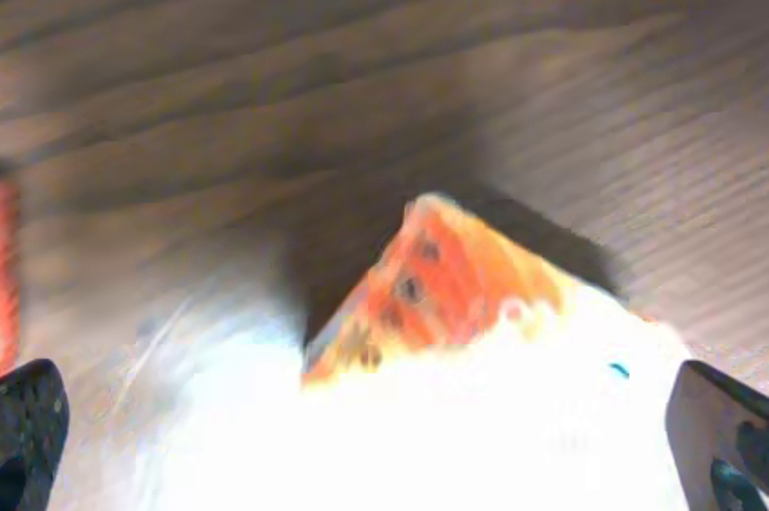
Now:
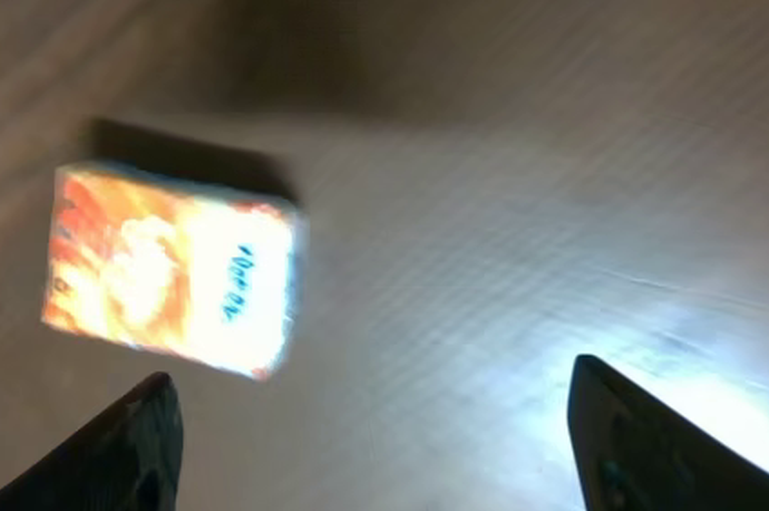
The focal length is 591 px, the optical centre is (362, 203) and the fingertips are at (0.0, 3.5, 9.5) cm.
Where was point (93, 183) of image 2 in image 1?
[465, 227]
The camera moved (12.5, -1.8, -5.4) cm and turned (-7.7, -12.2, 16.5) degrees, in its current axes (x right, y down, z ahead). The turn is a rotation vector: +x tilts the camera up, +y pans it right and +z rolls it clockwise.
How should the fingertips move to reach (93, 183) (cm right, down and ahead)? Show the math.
Same point in image 1: (465, 227)
Lens distortion: small
Corrected for the turn = (465, 227) rotated by (7.7, 12.2, -16.5) degrees = (592, 96)
Parallax in x = 592 - 93 = 499 px
Pixels from centre = 592 - 362 = 230 px
Depth = (focal length * move right - pixels from centre * move ahead) / parallax = (591 * 12.5 - 230 * (-5.4)) / 499 = (7387.5 - (-1242)) / 499 = 8629.5 / 499 = 17.3 cm
Right of the camera = (x - centre x) * depth / focal length = (93 - 362) * 17.3 / 591 = -7.9 cm
Down from the camera = (y - centre y) * depth / focal length = (183 - 203) * 17.3 / 591 = -0.6 cm
From the fingertips = (right, down, depth) - fingertips = (-7.9, -0.6, 17.3) - (0.0, 3.5, 9.5) = (-7.9, -4.1, 7.8) cm
Would closing now pinch that exact spot? no
